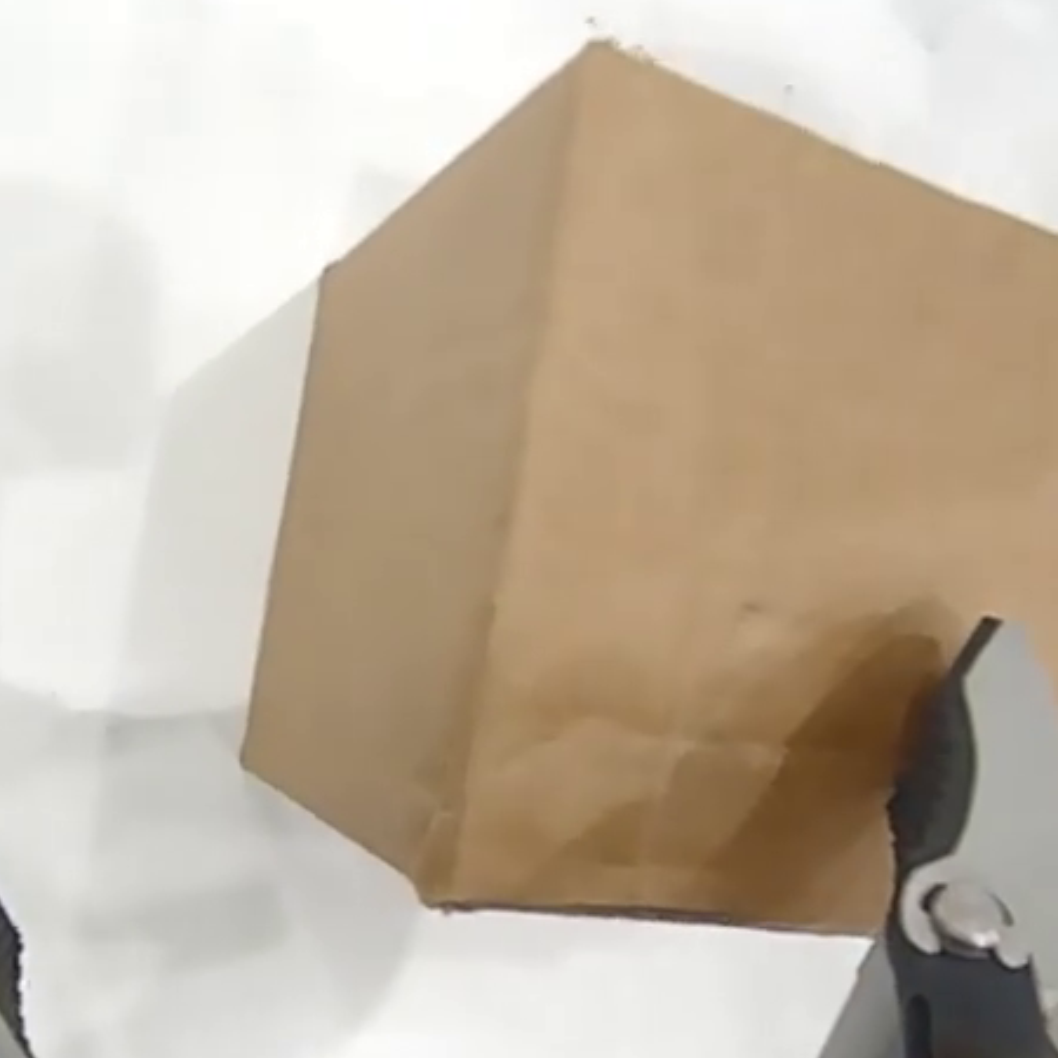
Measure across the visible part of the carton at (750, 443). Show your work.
Actual size ≈ 7.8 cm
Endpoints: (675, 916), (801, 129)
Size in pixels = sqrt((801 - 675)^2 + (916 - 129)^2) = 797 px
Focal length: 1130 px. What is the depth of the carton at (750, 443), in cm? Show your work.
Distance = focal length * actual size / size in pixels = 1130 * 7.8 / 797 = 11.1 cm
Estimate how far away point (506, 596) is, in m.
0.100
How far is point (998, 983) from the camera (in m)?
0.080
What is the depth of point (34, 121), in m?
0.158
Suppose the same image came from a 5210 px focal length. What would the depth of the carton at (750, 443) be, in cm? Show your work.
Distance = focal length * actual size / size in pixels = 5210 * 7.8 / 797 = 51.0 cm
